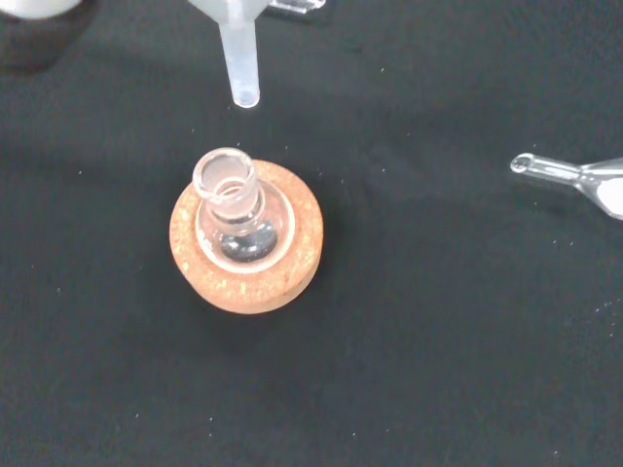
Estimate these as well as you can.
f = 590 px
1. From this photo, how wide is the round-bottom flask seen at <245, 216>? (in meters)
0.047 metres wide.
